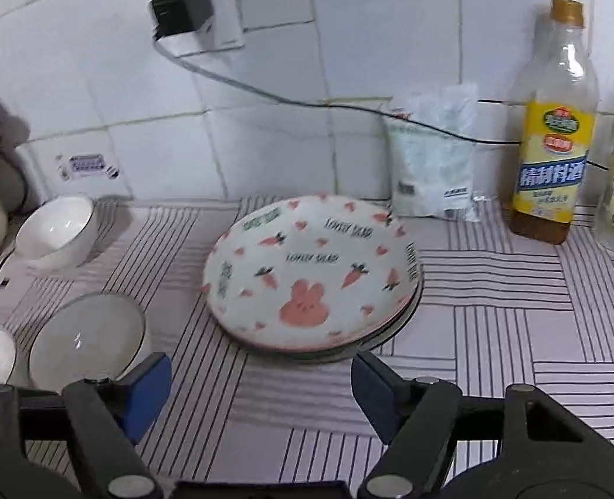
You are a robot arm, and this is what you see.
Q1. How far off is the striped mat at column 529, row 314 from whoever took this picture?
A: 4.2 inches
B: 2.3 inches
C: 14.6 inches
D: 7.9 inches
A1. C

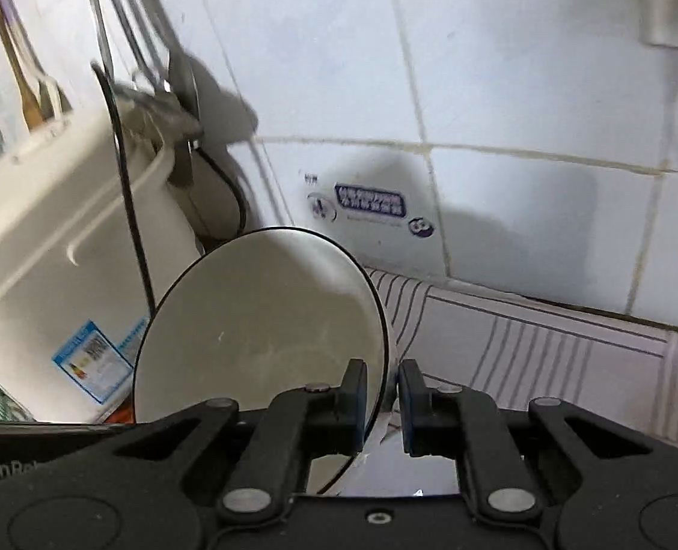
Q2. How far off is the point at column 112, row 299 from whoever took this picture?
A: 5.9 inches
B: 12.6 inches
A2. B

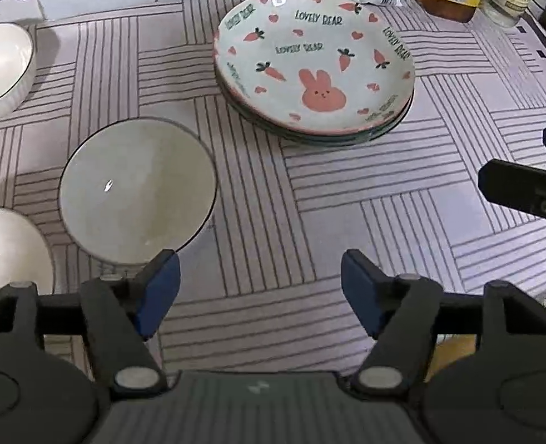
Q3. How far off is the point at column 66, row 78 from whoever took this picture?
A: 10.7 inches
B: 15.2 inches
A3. B

